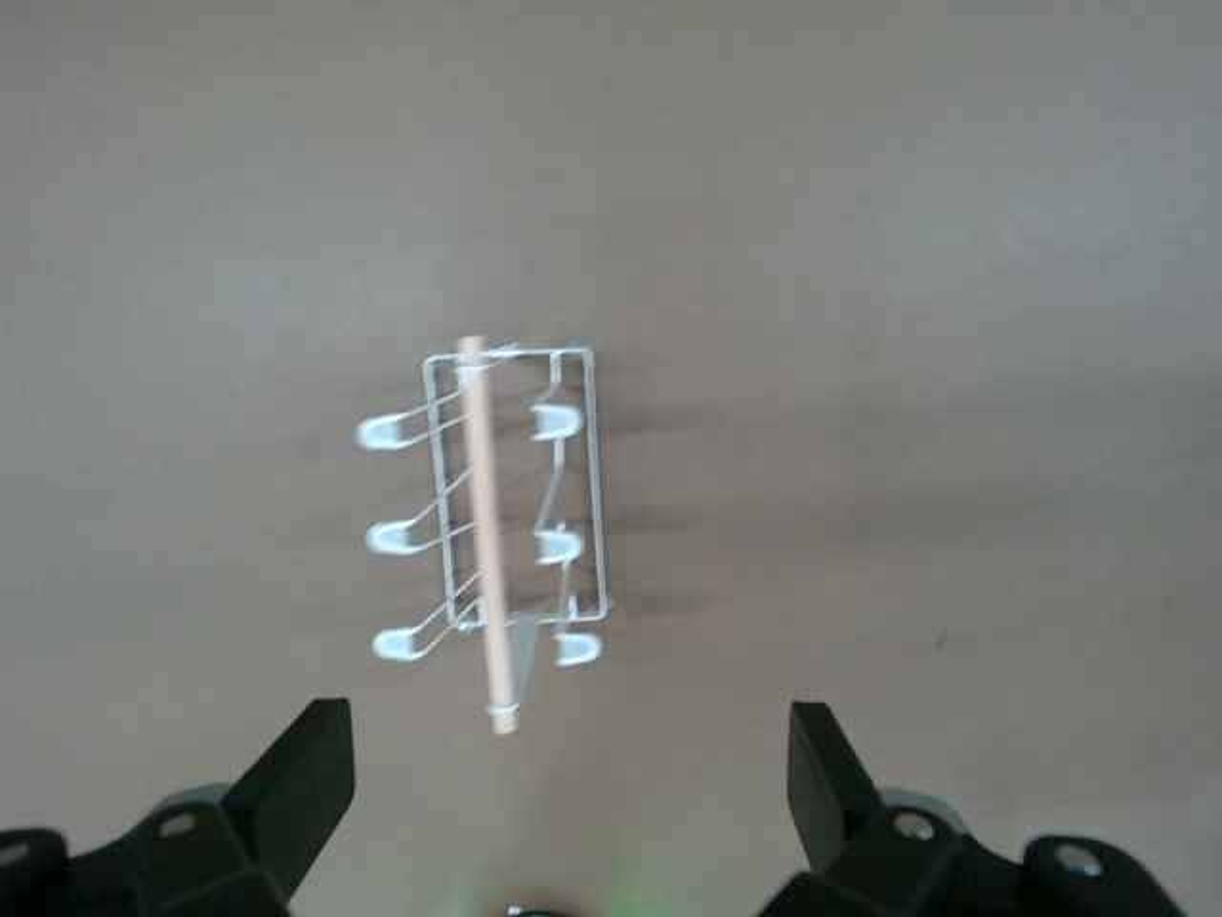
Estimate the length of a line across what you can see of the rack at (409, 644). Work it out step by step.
Real span ≈ 24.8 cm
Opposite edges: (470, 337), (500, 733)
Span in the image = √((500 − 470)² + (733 − 337)²) = 397 px
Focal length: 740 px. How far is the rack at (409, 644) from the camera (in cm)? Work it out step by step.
Distance from the camera = focal length × real span / span in the image = 740 × 24.8 / 397 = 46.2 cm
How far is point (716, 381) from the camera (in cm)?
60.7
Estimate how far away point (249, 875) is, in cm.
8.7
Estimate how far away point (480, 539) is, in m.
0.448
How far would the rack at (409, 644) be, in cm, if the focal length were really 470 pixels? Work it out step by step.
Distance from the camera = focal length × real span / span in the image = 470 × 24.8 / 397 = 29.4 cm
